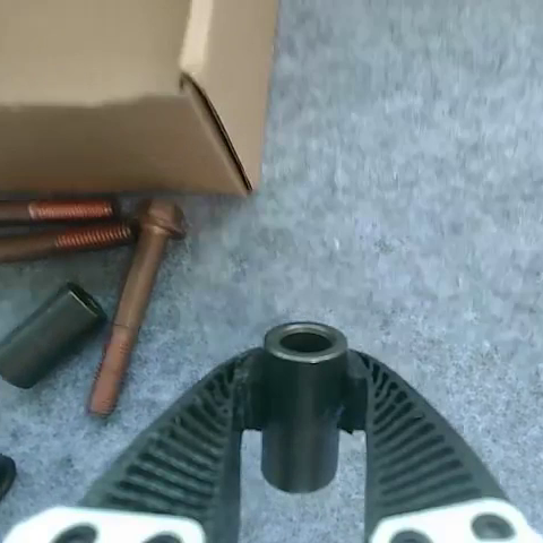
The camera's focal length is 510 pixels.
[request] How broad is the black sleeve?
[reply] 0.019 m
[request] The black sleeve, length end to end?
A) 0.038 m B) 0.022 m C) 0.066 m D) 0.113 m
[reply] A)
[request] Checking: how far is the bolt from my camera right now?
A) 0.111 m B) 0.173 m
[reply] B)
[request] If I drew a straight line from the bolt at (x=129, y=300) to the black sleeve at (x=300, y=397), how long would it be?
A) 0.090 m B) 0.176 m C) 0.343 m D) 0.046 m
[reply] A)
